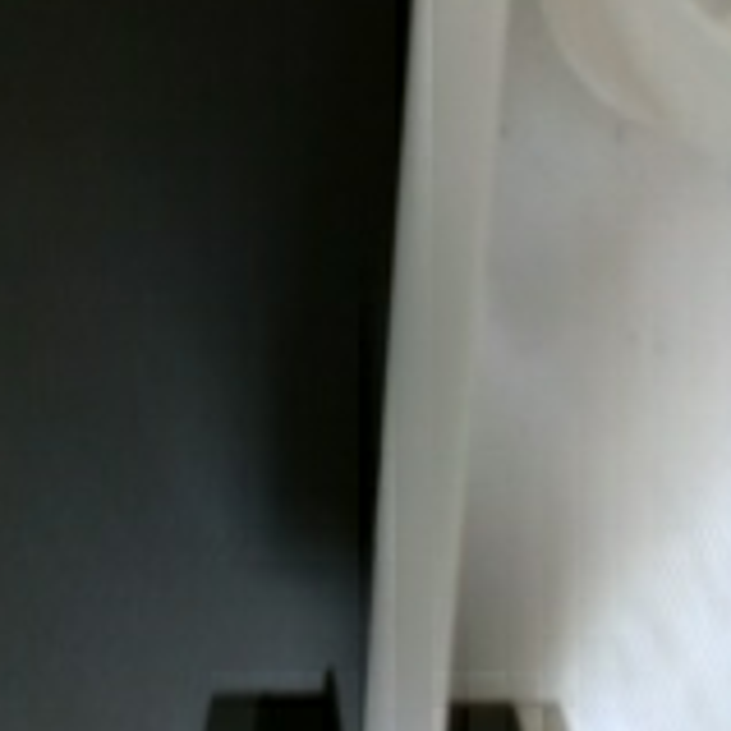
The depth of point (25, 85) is 0.09 m.
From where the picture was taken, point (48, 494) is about 0.10 m away.
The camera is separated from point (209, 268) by 0.09 m.
